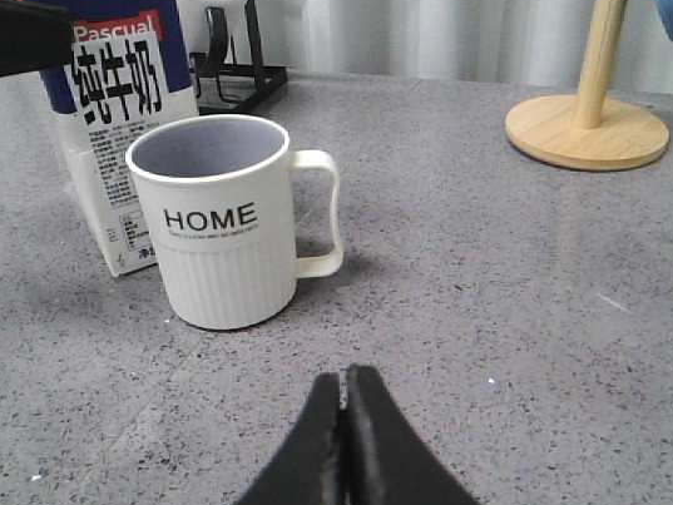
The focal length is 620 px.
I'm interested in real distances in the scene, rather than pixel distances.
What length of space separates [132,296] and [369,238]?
15.5 cm

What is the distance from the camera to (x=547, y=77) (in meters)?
0.656

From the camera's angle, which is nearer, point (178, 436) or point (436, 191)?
point (178, 436)

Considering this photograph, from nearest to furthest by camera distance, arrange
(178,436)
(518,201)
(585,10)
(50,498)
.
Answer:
(50,498) < (178,436) < (518,201) < (585,10)

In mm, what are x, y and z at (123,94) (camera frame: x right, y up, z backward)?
(-117, 87, -341)

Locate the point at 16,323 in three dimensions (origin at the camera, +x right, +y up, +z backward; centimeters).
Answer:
(-18.4, -4.1, -35.8)

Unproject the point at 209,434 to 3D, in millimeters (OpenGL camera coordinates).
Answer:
(-58, -83, -284)

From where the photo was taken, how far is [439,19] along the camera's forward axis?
0.658 m

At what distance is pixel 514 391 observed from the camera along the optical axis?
11.64 inches

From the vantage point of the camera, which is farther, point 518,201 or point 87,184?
point 518,201

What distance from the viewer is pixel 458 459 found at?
0.872 feet

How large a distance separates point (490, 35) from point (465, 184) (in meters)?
0.282

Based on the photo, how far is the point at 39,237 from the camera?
17.30 inches

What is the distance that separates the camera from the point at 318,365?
31.7 cm

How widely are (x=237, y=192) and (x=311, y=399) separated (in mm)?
204

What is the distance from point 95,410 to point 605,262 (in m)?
0.299

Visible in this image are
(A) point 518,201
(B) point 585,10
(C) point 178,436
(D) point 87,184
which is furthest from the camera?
(B) point 585,10

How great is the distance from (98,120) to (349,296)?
0.171m

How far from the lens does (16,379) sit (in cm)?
32.0

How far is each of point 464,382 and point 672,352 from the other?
0.107m

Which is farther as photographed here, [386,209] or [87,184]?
[386,209]

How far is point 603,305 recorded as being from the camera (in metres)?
0.345

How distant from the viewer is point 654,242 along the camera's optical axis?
0.393 metres
